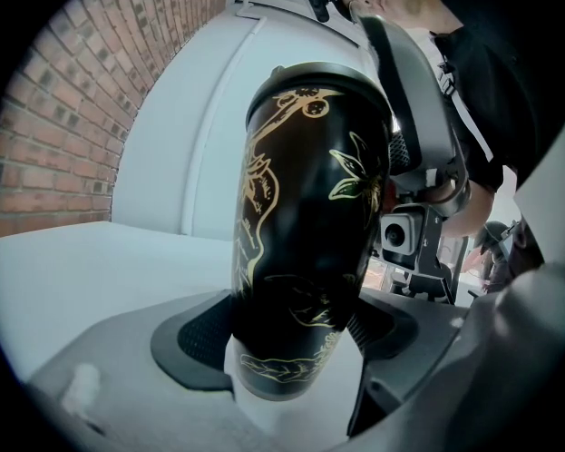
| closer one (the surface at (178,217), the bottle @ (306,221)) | The bottle @ (306,221) |
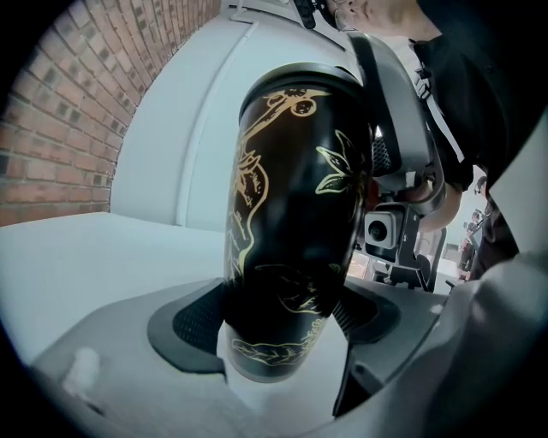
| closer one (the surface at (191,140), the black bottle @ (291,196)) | The black bottle @ (291,196) |
